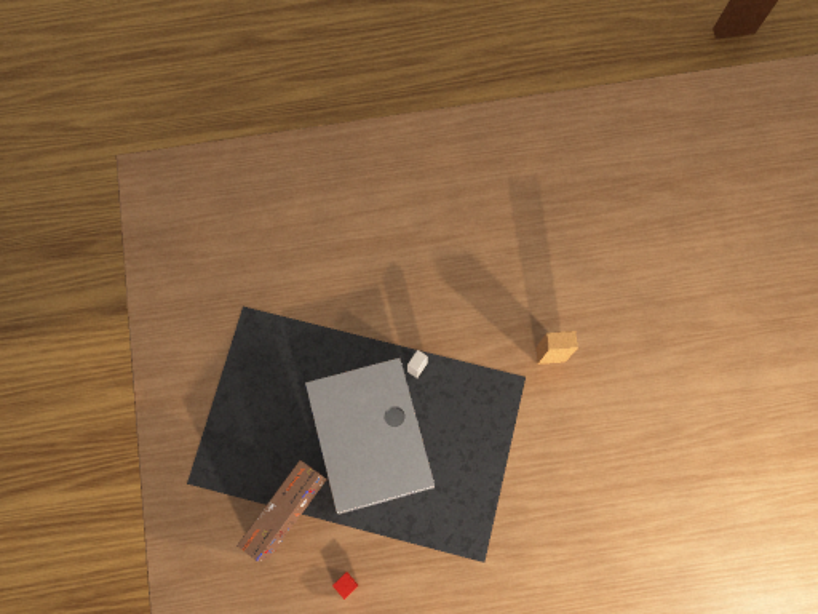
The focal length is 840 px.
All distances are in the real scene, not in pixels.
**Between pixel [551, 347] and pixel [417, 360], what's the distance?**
179 millimetres

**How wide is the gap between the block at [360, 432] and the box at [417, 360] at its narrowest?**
7 millimetres

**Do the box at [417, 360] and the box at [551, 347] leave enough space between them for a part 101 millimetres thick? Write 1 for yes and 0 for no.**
1

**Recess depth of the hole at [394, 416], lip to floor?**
25 millimetres

